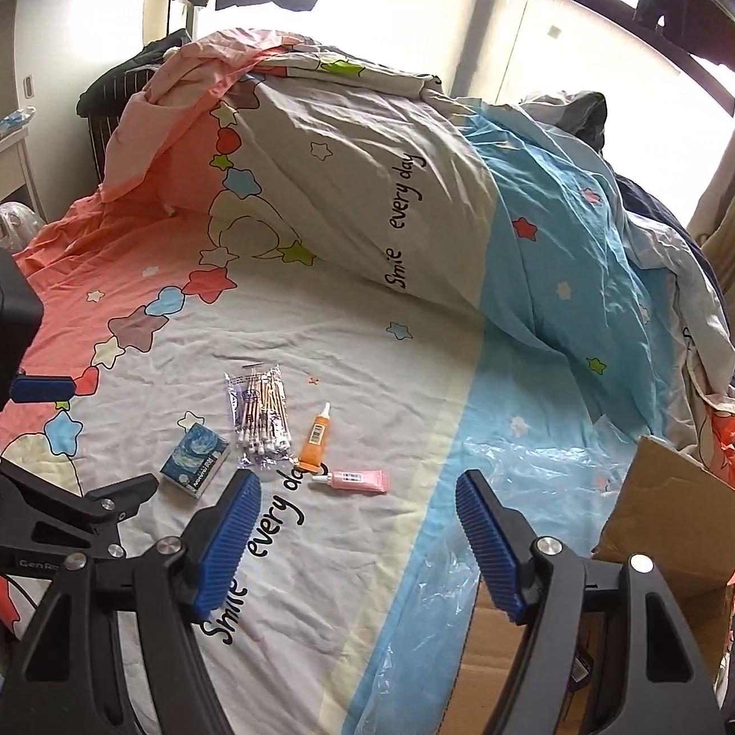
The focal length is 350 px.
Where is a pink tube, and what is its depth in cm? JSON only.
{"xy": [356, 481], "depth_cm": 32.6}
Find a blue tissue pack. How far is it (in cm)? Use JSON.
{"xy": [195, 462], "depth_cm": 29.5}
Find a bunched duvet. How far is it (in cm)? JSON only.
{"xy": [384, 187], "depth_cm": 40.0}
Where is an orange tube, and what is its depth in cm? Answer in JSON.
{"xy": [316, 440], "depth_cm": 34.4}
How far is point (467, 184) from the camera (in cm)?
37.8
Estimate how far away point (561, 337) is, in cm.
42.9
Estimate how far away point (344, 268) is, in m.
0.514
